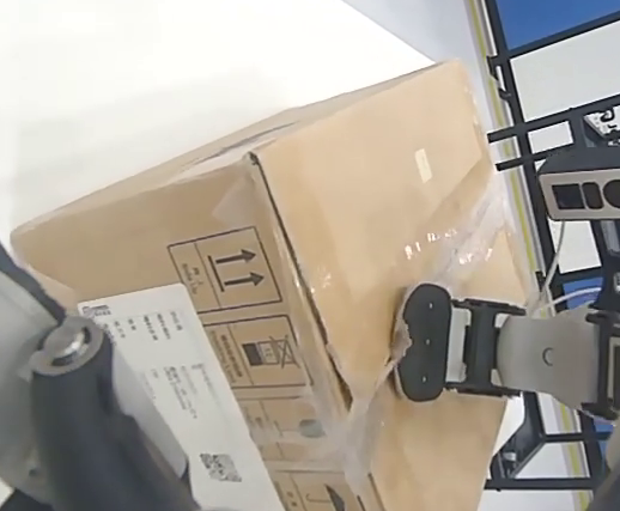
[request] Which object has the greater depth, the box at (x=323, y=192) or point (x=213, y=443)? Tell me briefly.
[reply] The farther one is point (x=213, y=443).
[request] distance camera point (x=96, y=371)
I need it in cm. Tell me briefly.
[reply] 8.4 centimeters, roughly.
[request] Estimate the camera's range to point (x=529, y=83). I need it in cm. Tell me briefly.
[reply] 322.3 centimeters, roughly.
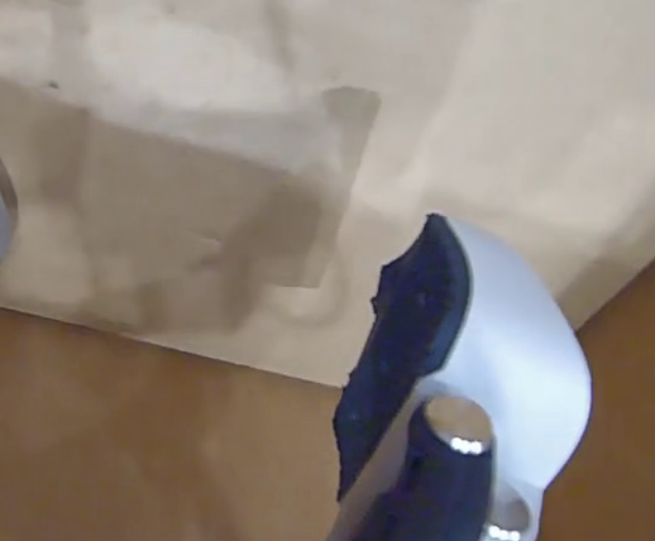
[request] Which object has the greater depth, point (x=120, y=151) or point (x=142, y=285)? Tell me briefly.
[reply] The farther one is point (x=142, y=285).
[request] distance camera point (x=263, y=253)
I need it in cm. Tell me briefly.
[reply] 16.4 centimeters, roughly.
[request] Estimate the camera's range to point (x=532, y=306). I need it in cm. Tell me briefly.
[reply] 10.4 centimeters, roughly.
